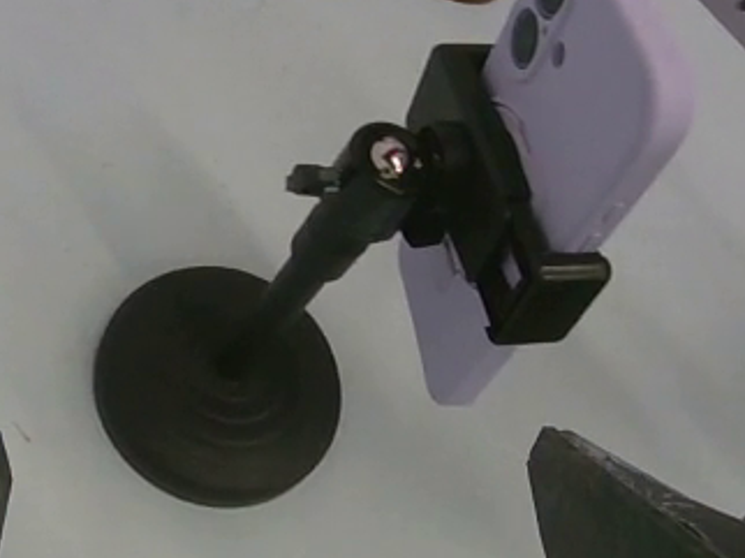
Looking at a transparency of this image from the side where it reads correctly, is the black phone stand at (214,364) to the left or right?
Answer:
Left
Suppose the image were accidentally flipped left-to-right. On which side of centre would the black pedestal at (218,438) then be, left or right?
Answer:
Right
